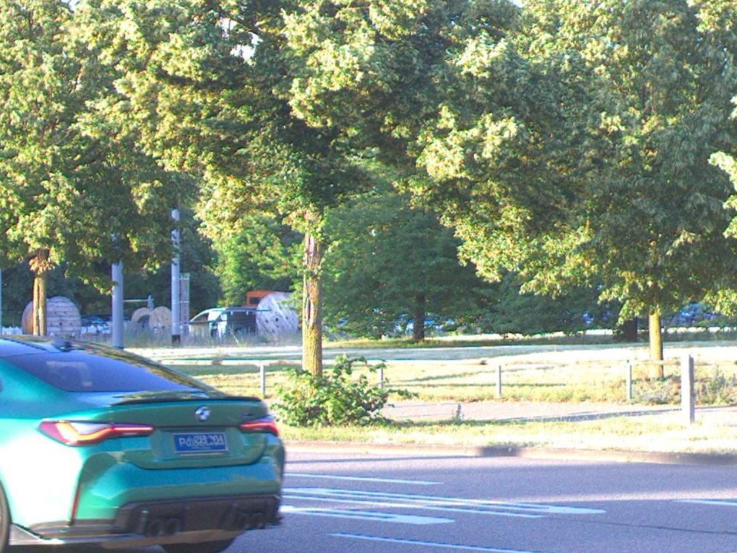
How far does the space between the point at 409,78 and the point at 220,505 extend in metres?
18.4

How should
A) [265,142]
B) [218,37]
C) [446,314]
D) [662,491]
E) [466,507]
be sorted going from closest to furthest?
1. [466,507]
2. [662,491]
3. [218,37]
4. [265,142]
5. [446,314]

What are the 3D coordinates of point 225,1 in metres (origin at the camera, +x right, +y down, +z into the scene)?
(-1.83, -3.50, 32.00)

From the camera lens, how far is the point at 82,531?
14136mm

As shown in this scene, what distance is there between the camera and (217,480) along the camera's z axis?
45.8ft

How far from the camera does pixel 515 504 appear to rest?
20.6 meters

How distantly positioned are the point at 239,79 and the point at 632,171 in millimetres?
5524

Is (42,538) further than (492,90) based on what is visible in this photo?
No

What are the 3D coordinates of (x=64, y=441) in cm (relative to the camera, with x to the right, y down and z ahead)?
(-174, 94, 1428)

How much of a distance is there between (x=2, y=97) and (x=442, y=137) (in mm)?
15090

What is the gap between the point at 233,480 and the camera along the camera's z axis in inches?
550

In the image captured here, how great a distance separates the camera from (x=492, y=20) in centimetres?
3324

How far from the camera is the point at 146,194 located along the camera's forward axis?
154 feet

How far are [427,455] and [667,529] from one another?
406 inches

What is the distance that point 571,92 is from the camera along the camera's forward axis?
33149mm

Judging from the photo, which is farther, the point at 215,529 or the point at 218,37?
the point at 218,37

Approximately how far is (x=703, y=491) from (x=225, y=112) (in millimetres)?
13264

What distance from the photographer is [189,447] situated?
14.0 m

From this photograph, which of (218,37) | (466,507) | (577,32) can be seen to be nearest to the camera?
(466,507)

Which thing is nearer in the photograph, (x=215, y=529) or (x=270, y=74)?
(x=215, y=529)

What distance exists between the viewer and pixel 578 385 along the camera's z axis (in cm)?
4166

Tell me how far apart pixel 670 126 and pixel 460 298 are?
40.9 m

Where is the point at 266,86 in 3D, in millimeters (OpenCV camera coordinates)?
(-1337, -2489, 32833)
